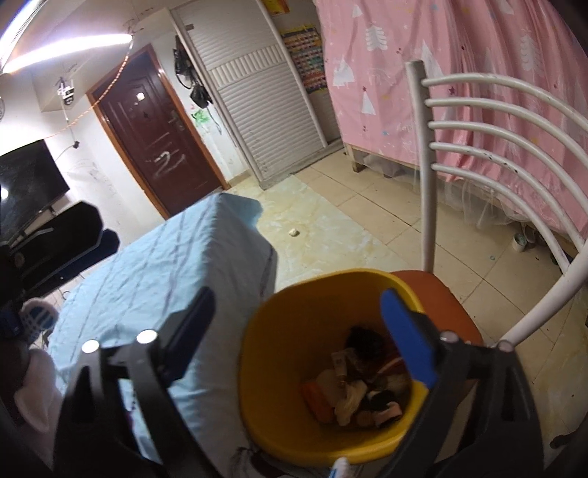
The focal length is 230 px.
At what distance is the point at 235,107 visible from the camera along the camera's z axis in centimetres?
166.0

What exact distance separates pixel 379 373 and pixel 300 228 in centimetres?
121.0

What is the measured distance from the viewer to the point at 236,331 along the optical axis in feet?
0.705

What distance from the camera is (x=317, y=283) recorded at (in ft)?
0.954

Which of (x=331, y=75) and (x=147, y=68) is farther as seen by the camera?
(x=147, y=68)

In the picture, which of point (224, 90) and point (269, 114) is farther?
point (269, 114)

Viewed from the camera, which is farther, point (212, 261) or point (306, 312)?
point (306, 312)

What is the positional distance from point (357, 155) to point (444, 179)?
2.800ft

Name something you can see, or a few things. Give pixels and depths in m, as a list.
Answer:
- floor tiles [349,228]: 1.295 m
- trash [356,389]: 0.289 m

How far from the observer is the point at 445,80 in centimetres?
21.5

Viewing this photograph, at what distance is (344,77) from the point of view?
1180 millimetres

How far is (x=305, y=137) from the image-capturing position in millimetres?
2038

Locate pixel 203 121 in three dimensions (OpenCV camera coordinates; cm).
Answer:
(-103.3, -120.7, 211.9)

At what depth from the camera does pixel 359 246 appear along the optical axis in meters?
1.163

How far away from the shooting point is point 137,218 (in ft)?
7.465

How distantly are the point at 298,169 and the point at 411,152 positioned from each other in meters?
1.266

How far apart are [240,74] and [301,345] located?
78.34 inches

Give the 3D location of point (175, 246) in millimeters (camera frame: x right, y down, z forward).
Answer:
(-158, 19, 260)
